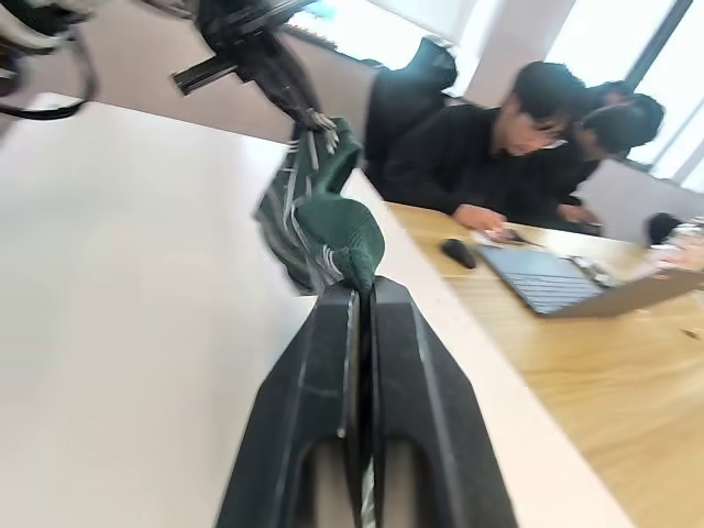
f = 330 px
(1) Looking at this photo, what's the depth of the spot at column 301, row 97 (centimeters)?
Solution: About 24.8 centimeters from the camera.
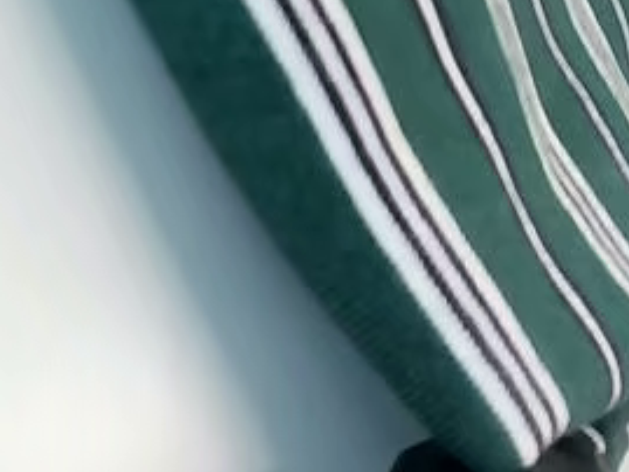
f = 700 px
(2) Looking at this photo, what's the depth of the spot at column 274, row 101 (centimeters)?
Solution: About 9.0 centimeters from the camera.
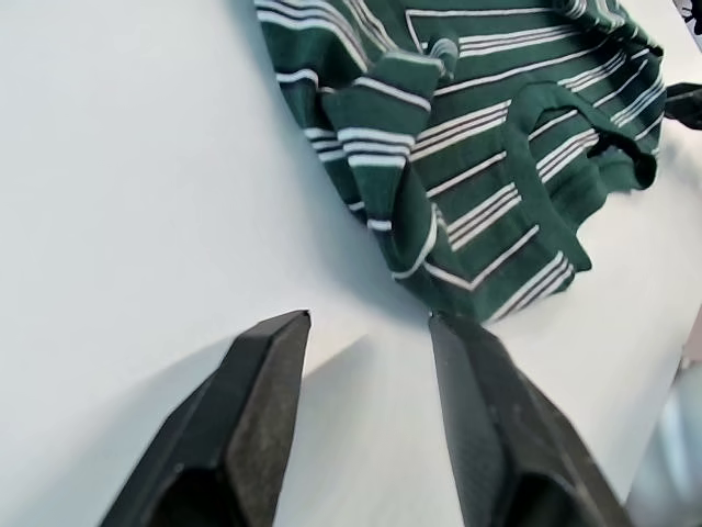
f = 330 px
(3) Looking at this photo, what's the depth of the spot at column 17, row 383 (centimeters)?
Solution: About 7.7 centimeters from the camera.
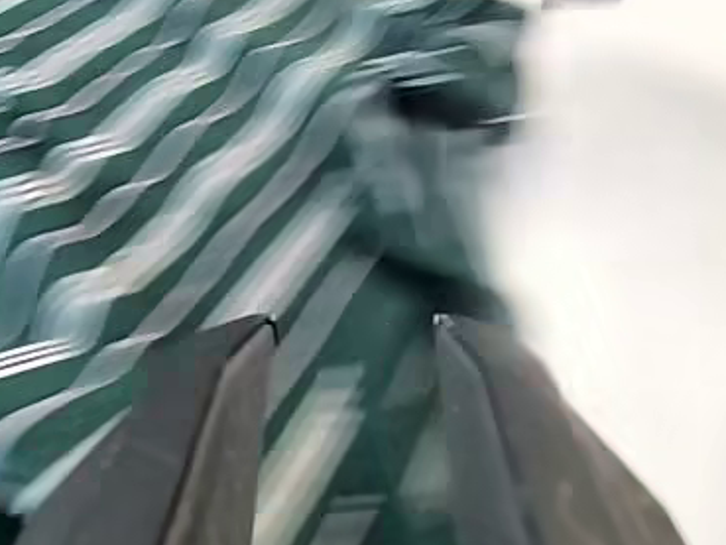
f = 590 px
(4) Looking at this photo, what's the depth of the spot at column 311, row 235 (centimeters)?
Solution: About 21.1 centimeters from the camera.
